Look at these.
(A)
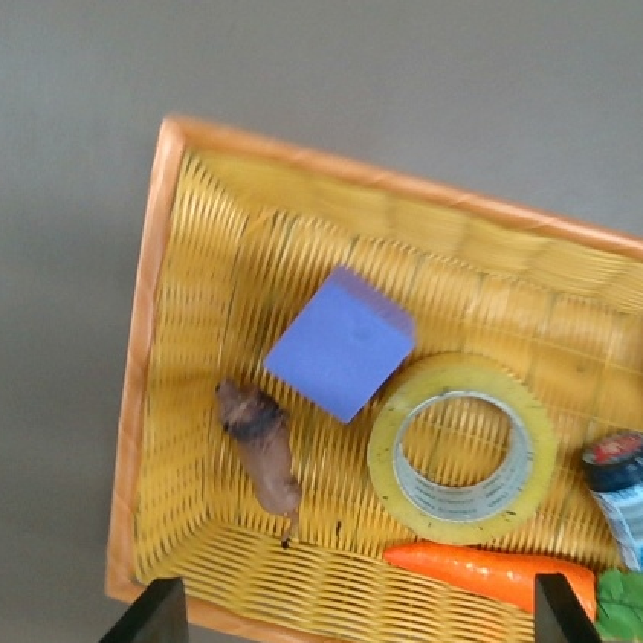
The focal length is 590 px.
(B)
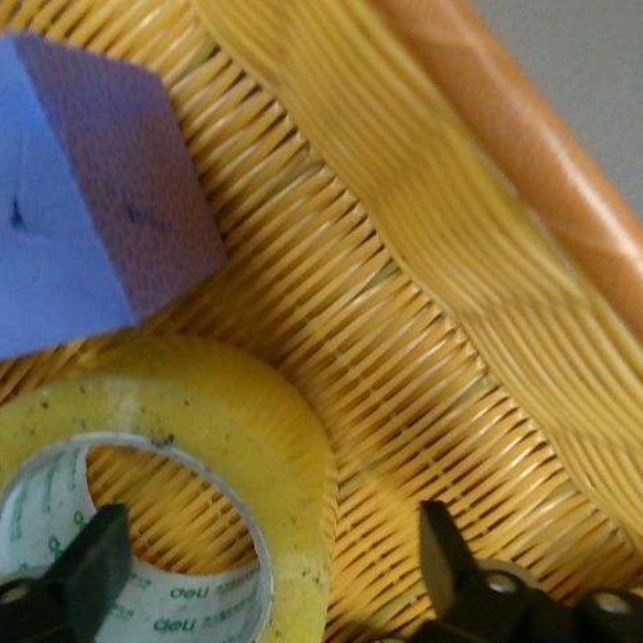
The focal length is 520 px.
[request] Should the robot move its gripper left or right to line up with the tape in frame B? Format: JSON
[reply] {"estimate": "left"}
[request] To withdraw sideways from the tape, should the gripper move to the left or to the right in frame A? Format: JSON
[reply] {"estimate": "left"}
